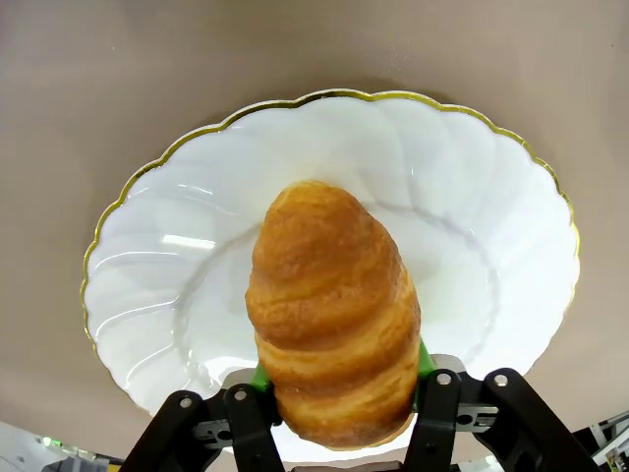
I need the width of the bread. (in metres)
0.050
please estimate depth for the bread
(in metres)
0.093
Camera-to-round white plate range, in metres?
0.111
